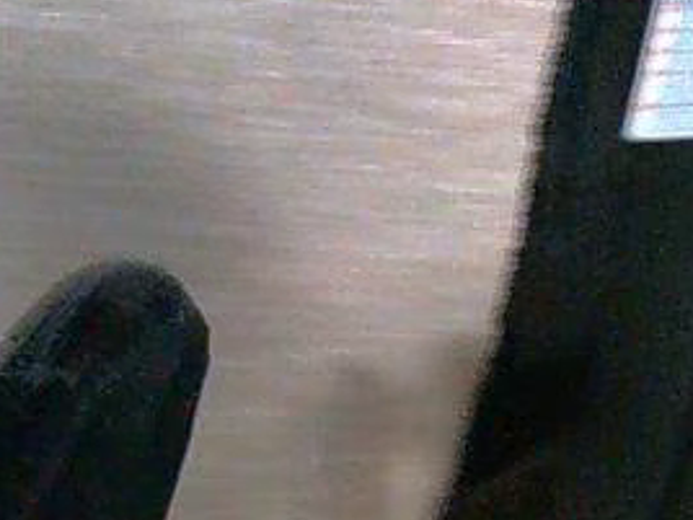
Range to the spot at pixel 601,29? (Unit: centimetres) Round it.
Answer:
27cm
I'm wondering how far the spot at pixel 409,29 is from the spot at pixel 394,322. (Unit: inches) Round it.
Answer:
4in
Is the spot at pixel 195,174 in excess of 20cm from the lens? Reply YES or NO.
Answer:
YES
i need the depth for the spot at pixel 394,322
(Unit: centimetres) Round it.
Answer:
33cm
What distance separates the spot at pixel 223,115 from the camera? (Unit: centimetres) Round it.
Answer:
27cm
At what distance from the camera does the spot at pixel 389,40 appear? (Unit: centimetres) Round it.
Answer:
27cm
